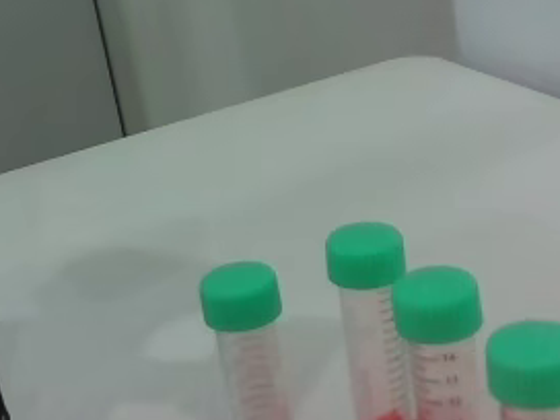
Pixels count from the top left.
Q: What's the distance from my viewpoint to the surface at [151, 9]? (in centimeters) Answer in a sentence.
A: Seen from the camera, the surface at [151, 9] lies at a depth of 174.1 cm.
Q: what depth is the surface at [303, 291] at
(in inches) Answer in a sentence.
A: The surface at [303, 291] is at a depth of 24.3 in.
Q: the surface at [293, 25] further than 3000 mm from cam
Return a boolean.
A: false
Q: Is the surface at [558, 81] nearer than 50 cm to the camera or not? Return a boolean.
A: false
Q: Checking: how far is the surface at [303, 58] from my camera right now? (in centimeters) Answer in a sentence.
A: In this image, the depth of the surface at [303, 58] is roughly 135.7 cm.
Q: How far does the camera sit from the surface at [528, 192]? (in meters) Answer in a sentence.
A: In this image, the depth of the surface at [528, 192] is roughly 0.695 m.
